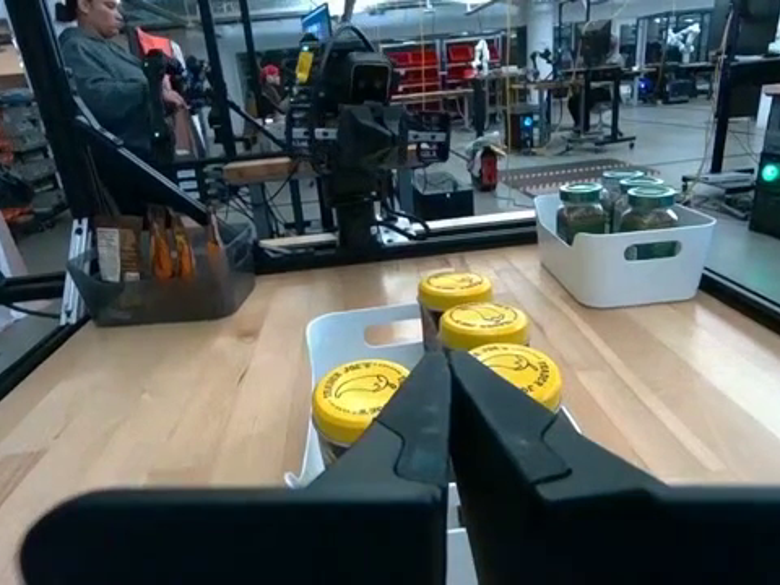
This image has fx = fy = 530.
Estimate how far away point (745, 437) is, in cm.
34.6
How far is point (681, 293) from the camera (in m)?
0.543
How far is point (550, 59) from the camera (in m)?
4.629
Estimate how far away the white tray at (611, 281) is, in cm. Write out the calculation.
Real span ~ 18.0 cm
Edges: (540, 248), (704, 263)
Apparent span = sqrt((704 - 540)**2 + (263 - 248)**2) = 165 px
Distance from the camera = focal length * real span / apparent span = 530 * 18.0 / 165 = 57.8 cm
